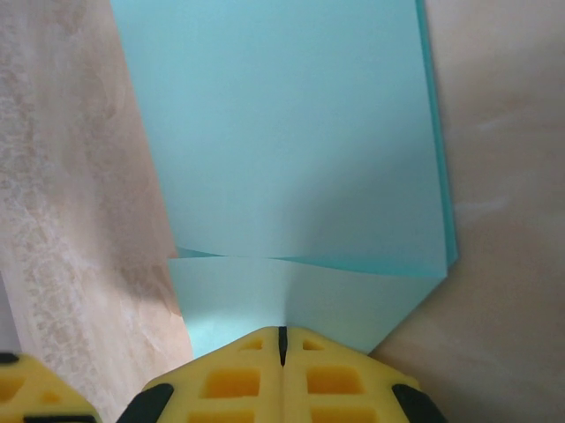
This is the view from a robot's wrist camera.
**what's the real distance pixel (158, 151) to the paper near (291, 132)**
Roughly 63 millimetres

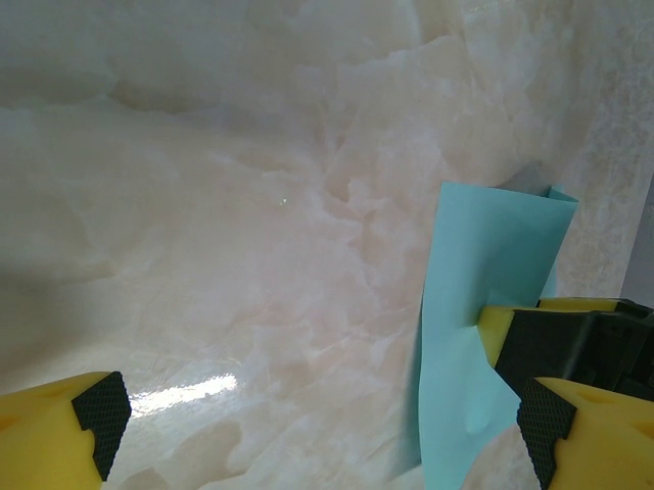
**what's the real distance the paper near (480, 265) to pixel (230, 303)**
Roughly 168 millimetres

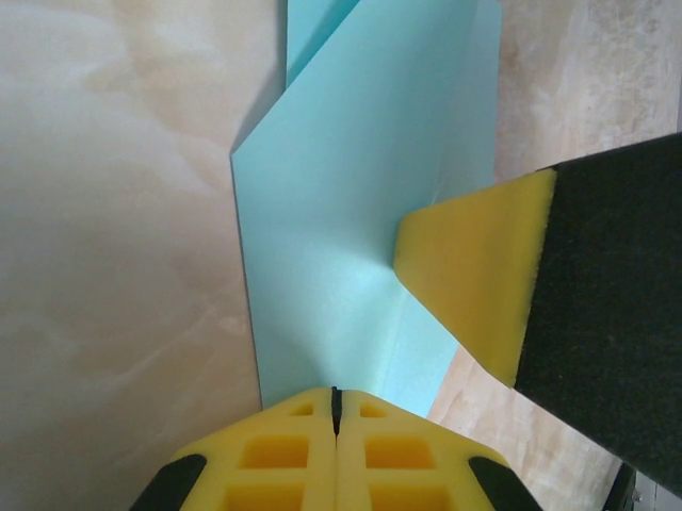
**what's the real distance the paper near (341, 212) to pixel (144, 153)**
Roughly 44 millimetres

